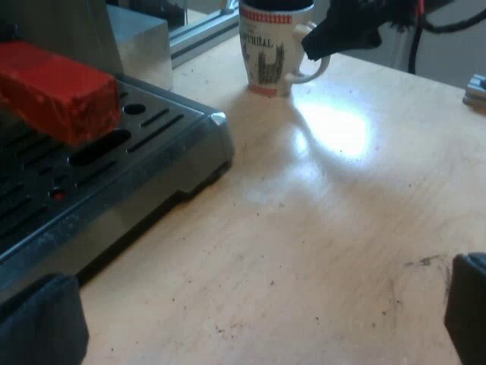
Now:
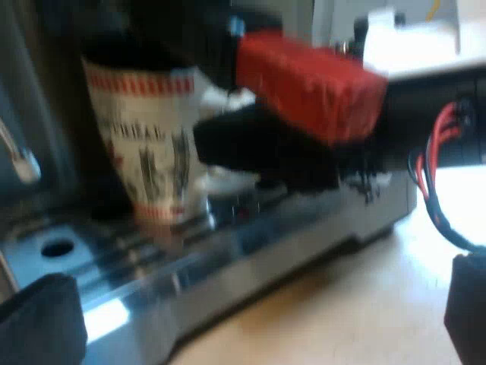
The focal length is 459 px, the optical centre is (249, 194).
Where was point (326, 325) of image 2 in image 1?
[165, 278]
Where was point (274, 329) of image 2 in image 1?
[117, 295]
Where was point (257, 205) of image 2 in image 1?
[75, 184]
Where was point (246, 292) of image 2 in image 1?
[80, 270]
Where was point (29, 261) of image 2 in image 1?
out of view
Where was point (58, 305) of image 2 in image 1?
on the gripper
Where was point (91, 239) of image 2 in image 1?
out of view
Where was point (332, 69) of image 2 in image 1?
[61, 79]
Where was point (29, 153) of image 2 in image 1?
out of view
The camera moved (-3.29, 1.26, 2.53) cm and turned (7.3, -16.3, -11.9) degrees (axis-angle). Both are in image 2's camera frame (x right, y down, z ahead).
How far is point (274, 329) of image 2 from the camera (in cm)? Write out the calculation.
In image 1: (117, 295)
Lens distortion: small
Without the rotation = (117, 295) rotated by (-7.3, 16.3, 11.9) degrees = (225, 336)
Disparity in x = 225 − 274 = -49 px
Pixels from centre = 225 − 249 = -24 px
Depth = (focal length × move right − pixels from centre × move ahead) ÷ disparity = (459 × (-3.29) − (-24) × 2.53) ÷ (-49) = (-1510.11 − (-60.72)) ÷ (-49) = -1449.39 ÷ (-49) = 29.6 cm
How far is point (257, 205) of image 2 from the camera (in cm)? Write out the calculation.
In image 1: (75, 184)
Lens distortion: small
Without the rotation = (75, 184) rotated by (-7.3, 16.3, 11.9) degrees = (212, 221)
Disparity in x = 212 − 257 = -45 px
Pixels from centre = 212 − 249 = -37 px
Depth = (focal length × move right − pixels from centre × move ahead) ÷ disparity = (459 × (-3.29) − (-37) × 2.53) ÷ (-45) = (-1510.11 − (-93.61)) ÷ (-45) = -1416.5 ÷ (-45) = 31.5 cm
